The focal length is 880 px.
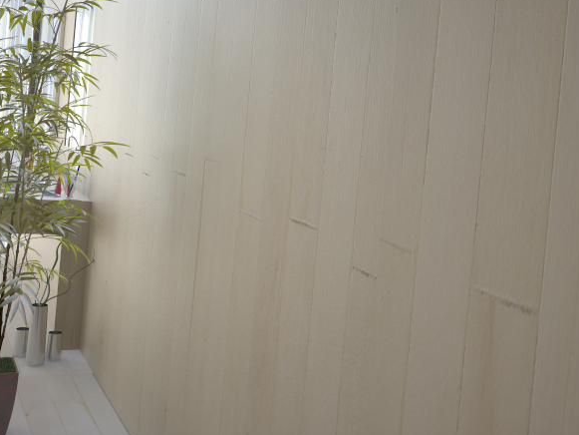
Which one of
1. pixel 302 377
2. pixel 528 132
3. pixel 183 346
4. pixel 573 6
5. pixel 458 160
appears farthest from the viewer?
pixel 183 346

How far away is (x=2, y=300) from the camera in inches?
138

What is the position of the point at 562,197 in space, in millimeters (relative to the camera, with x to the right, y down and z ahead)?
(411, -30, 1320)

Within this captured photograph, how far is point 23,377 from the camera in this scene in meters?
4.24

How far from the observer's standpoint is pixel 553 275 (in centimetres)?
134

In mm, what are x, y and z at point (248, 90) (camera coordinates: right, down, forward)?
(-120, -372, 2568)

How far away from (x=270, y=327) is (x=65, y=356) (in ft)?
8.26

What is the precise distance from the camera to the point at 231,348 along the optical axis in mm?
2624

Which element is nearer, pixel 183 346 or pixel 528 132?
pixel 528 132

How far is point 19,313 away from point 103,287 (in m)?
1.30

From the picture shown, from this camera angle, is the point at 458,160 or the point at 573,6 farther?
the point at 458,160

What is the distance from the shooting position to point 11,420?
12.2 ft

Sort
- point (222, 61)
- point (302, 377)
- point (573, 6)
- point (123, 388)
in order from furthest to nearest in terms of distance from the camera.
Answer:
point (123, 388) → point (222, 61) → point (302, 377) → point (573, 6)

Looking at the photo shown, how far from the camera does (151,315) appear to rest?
3.45 metres

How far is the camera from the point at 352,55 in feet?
6.44

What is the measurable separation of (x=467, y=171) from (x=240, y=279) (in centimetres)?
115

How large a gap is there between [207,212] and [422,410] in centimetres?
136

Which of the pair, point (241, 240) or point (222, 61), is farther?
point (222, 61)

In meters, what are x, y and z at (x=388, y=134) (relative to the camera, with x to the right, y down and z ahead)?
(0.20, -0.17, 1.81)

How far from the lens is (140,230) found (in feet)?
12.1

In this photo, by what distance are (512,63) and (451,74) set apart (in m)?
0.18

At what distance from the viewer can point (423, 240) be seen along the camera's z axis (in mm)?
1678

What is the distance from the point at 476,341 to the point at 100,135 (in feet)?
10.9
